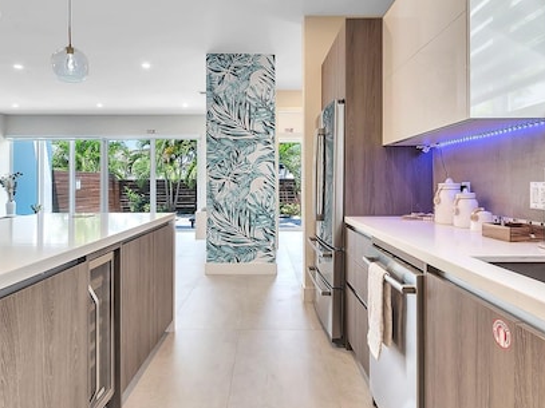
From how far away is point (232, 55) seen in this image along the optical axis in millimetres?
4728

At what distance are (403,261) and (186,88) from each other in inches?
230

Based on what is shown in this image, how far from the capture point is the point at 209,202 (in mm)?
4770

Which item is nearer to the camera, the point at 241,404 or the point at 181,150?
the point at 241,404

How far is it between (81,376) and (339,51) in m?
2.50

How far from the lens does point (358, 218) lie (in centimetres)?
243

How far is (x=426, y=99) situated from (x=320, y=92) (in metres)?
2.00

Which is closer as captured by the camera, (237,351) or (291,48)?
(237,351)

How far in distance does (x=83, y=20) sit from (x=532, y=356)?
14.3ft

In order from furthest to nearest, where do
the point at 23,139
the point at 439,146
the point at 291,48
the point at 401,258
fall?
the point at 23,139
the point at 291,48
the point at 439,146
the point at 401,258

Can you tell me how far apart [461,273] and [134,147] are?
900 cm

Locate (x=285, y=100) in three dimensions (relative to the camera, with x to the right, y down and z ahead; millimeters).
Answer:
(228, -1868, 6767)

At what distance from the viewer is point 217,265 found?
15.6ft

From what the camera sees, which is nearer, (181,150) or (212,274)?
(212,274)

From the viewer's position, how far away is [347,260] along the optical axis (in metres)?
2.55

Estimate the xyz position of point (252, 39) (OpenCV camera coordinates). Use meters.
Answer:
(-0.24, -1.89, 4.24)

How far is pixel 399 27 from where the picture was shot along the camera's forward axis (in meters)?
2.22

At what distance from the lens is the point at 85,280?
1443 millimetres

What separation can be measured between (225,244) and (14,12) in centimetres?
330

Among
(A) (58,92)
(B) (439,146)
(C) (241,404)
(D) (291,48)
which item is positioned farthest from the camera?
(A) (58,92)

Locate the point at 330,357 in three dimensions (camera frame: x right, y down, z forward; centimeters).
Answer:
(36, 97, 250)

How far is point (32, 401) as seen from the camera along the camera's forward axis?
1.13m

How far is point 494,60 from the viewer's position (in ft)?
4.91
